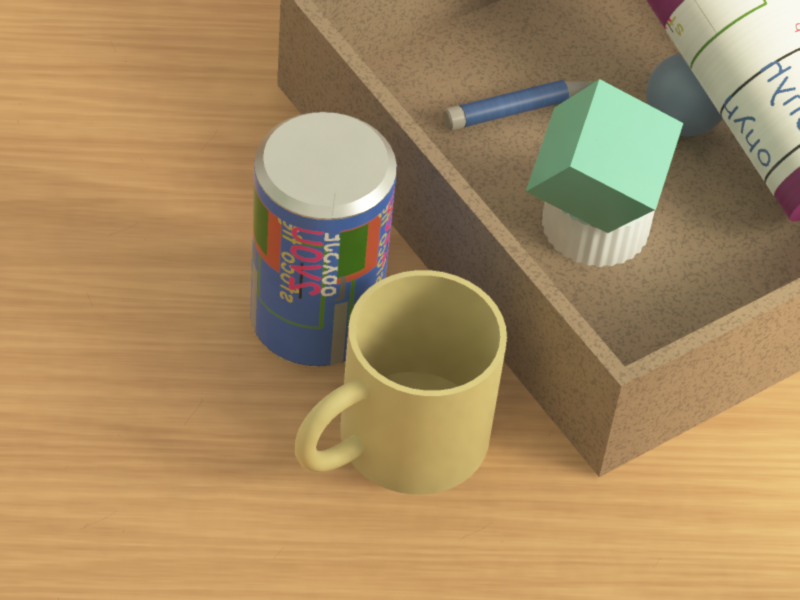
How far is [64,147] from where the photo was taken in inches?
47.66

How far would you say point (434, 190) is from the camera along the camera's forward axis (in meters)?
1.131

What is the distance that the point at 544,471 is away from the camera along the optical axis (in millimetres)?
1103

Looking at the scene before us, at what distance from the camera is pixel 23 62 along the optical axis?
1.247 meters

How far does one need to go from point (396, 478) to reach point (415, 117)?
0.793 ft

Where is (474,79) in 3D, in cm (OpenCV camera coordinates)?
(4.1, -12.2, 125.8)

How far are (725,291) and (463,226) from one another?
152mm

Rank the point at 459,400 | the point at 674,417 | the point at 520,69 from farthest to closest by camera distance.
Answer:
1. the point at 520,69
2. the point at 674,417
3. the point at 459,400

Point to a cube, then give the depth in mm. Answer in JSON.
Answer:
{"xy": [604, 157], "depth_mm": 1107}

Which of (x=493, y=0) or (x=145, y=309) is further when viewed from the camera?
(x=493, y=0)

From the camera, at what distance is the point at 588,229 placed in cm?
116.1

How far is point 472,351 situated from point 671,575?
14.2 cm

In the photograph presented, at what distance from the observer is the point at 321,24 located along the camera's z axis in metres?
1.175

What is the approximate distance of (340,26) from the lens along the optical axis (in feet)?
4.038

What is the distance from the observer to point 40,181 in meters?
1.195

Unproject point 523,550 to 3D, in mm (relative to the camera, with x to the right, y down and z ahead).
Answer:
(58, 118, 1074)

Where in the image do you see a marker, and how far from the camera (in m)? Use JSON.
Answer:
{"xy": [511, 103], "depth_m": 1.234}

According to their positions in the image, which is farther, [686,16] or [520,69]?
[520,69]

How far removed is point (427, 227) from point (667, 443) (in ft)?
0.536
